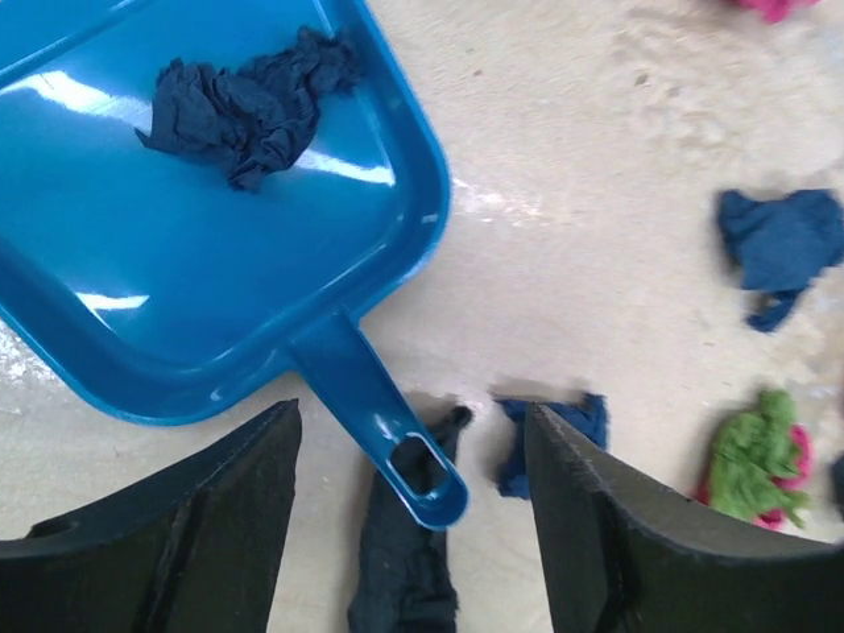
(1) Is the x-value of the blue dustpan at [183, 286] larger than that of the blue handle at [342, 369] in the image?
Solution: No.
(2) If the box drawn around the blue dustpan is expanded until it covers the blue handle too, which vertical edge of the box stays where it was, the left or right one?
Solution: Left.
